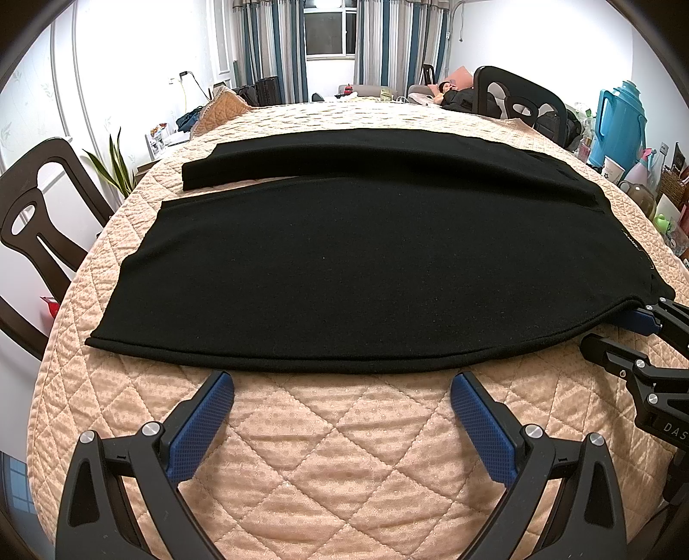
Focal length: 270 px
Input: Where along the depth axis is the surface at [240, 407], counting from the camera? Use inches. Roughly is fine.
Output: Around 4 inches.
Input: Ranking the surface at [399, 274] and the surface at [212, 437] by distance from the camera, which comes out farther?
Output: The surface at [399, 274].
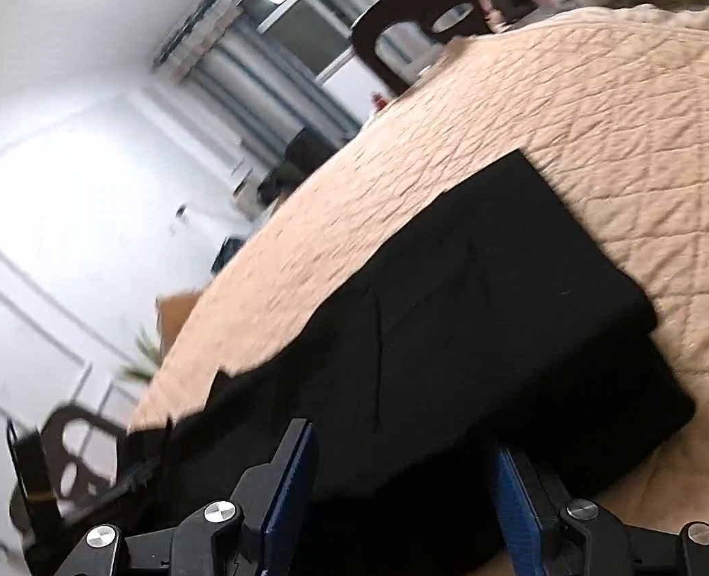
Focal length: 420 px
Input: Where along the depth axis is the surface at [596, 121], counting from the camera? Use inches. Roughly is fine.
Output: Around 8 inches.
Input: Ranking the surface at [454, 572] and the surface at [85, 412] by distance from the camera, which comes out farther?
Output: The surface at [85, 412].
